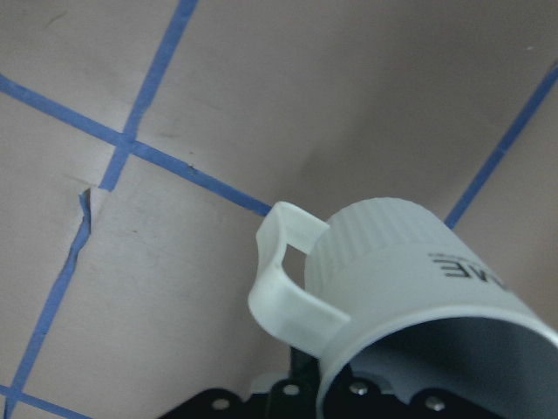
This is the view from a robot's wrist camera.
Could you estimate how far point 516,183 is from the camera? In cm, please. 32.3 cm, roughly.
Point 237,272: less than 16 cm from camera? nope
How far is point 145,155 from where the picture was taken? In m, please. Depth: 0.298 m.
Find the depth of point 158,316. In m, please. About 0.336 m from the camera.
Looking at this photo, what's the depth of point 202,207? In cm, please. The camera is 31.2 cm from point 202,207.
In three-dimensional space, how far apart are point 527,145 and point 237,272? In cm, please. ~25.0 cm
